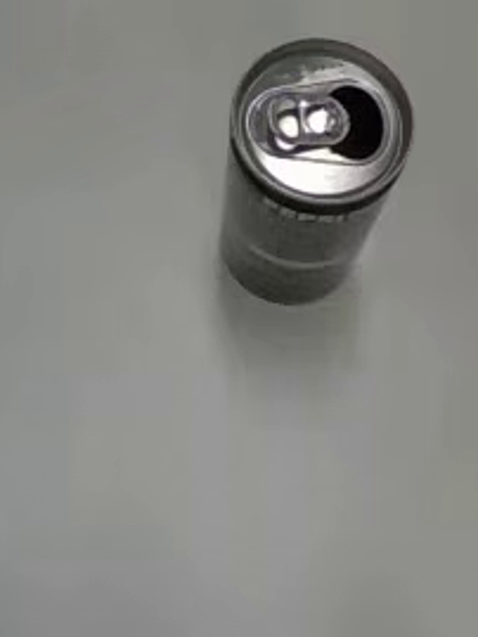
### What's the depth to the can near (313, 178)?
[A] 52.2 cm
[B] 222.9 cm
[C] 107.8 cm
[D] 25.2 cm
[D] 25.2 cm

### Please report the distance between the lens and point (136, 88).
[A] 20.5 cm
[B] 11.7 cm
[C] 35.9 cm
[C] 35.9 cm

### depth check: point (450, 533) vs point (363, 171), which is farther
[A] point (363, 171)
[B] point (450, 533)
[B] point (450, 533)

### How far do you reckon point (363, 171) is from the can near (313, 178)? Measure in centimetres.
1.4 cm

